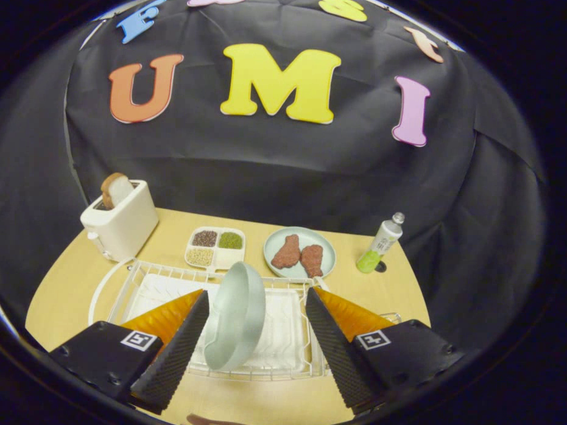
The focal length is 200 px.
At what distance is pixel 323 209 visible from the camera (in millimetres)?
719

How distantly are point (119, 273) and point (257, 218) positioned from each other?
52.8cm

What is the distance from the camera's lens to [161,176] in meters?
0.607

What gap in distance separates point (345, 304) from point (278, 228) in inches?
20.60

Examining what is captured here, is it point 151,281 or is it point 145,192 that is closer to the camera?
point 151,281

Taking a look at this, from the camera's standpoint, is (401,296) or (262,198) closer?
(401,296)

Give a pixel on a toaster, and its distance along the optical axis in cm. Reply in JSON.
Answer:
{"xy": [120, 226], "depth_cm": 34.5}

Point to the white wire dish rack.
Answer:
[284,332]

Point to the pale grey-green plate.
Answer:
(236, 315)

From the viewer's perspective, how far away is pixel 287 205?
0.706 m

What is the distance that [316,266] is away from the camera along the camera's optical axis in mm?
487

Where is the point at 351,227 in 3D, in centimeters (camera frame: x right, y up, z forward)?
(28.0, -6.9, 77.4)

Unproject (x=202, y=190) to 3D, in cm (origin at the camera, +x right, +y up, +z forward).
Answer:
(-28.8, 9.0, 65.8)

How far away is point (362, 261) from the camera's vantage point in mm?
503

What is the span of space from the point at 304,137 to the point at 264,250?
1.309 ft

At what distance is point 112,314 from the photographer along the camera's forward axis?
20.9cm

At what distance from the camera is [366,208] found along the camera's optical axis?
2.350ft

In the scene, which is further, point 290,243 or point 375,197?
point 375,197

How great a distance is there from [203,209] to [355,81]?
0.753 m

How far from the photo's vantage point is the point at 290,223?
29.76 inches
